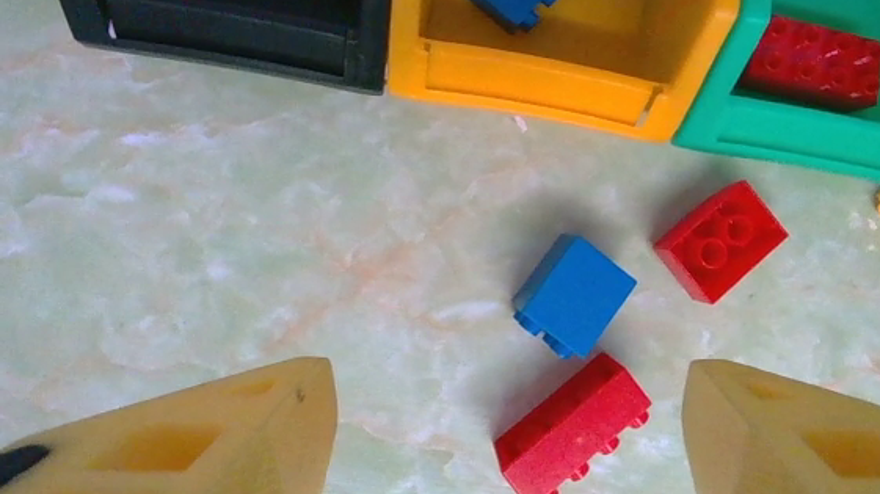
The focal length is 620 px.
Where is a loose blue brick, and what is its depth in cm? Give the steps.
Position in the image: (574, 294)
Opposite edges: (543, 336), (604, 255)
Apparent span = √((604 - 543)² + (336 - 255)²) = 101 px
Real span ≈ 4.1 cm
Depth = focal length × real span / apparent span = 620 × 4.1 / 101 = 25.2 cm
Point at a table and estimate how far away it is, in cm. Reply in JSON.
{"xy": [236, 237], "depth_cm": 26.5}
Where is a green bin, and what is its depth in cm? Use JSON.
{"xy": [808, 140], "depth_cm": 25.9}
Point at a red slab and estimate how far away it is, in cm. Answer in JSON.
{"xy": [813, 63], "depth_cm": 27.7}
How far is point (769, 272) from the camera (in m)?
0.291
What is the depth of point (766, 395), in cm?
7.5
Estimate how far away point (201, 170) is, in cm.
26.6
